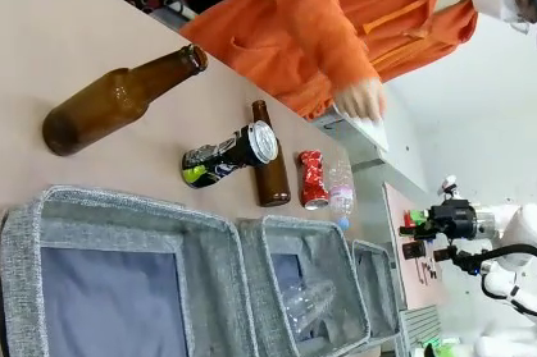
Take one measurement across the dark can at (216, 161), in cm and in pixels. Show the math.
Physical span: about 13.6 cm
Edge pixels: (184, 176), (274, 136)
Apparent span = sqrt((274 - 184)^2 + (176 - 136)^2) = 98 px
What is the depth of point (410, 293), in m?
2.15
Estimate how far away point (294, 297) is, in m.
0.82
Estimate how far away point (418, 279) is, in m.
2.34
